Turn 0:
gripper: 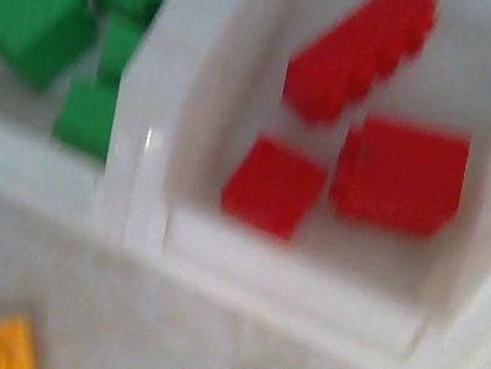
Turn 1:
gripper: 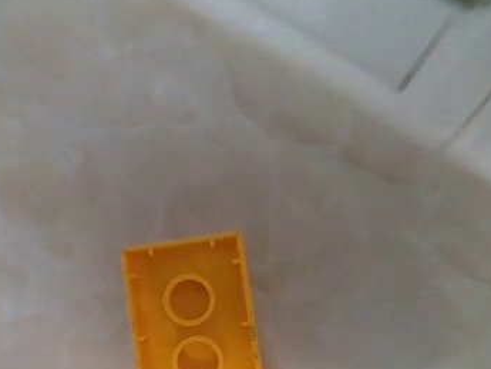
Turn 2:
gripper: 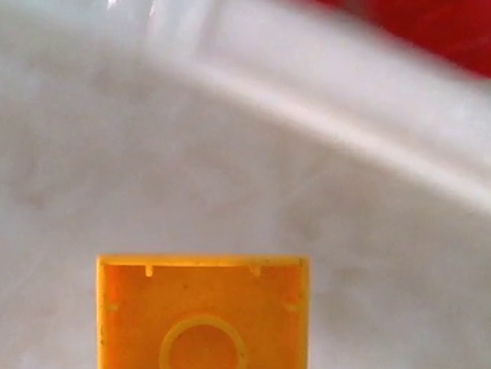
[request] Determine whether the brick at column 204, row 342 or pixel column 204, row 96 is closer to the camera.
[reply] the brick at column 204, row 342
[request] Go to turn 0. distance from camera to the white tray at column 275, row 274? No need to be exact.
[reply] about 7 inches
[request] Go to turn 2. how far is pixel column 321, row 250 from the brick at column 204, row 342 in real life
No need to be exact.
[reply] about 4 inches
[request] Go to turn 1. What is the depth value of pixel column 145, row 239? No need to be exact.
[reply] about 6 inches
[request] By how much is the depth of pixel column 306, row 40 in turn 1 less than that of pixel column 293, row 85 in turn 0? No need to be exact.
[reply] 4 inches
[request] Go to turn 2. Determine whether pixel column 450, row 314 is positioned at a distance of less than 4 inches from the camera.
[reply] no
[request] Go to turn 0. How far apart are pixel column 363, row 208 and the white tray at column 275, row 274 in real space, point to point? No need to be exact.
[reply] about 2 inches
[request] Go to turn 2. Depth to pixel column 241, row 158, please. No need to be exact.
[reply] about 7 inches
